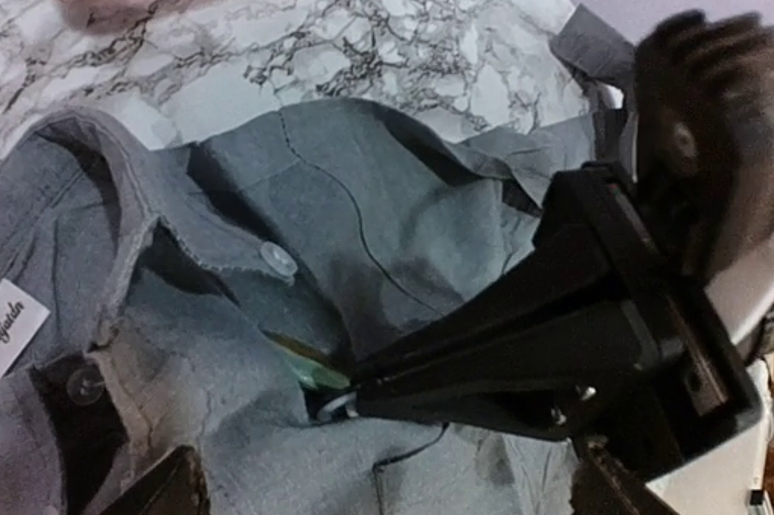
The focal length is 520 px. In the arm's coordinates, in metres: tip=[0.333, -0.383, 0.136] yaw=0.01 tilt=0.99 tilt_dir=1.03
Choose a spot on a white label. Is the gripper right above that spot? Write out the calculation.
White label: pixel (12, 318)
Where the gripper would land: (257, 450)
Offset right in the image ≈ -0.075 m
Offset up in the image ≈ 0.033 m
Image right, in the arm's axes = (cos(yaw), sin(yaw)) = (cos(0.01), sin(0.01)) = (1.000, 0.010)
Image up, in the arm's axes = (-sin(yaw), cos(yaw)) = (-0.010, 1.000)
Move = offset right · image right + offset up · image up = -0.075 · (1.000, 0.010) + 0.033 · (-0.010, 1.000) = (-0.075, 0.032) m
Goal = tip + move = (0.333, -0.383) + (-0.075, 0.032) = (0.258, -0.351) m
Distance to move = √((-0.075)² + 0.032²) = 0.082 m
Lined up (within 0.02 m)? 0.082 ≥ 0.02, so no
